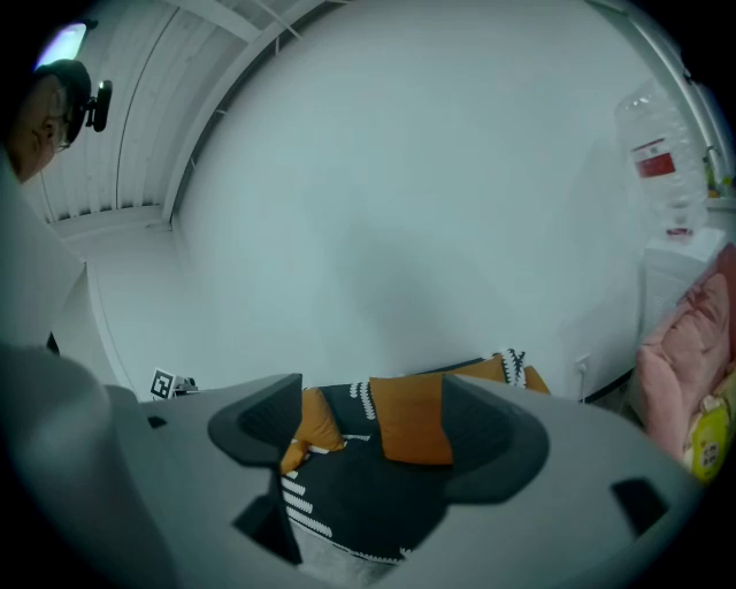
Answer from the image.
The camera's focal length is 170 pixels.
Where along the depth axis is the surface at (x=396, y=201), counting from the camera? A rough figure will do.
22 inches
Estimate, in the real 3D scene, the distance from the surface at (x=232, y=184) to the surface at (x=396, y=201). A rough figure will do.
40 inches
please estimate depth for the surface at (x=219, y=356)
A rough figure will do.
53 inches
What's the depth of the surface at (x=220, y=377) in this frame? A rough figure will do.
51 inches
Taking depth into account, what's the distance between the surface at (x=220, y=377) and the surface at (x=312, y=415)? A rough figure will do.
50 inches
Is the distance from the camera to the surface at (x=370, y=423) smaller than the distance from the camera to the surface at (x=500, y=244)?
No
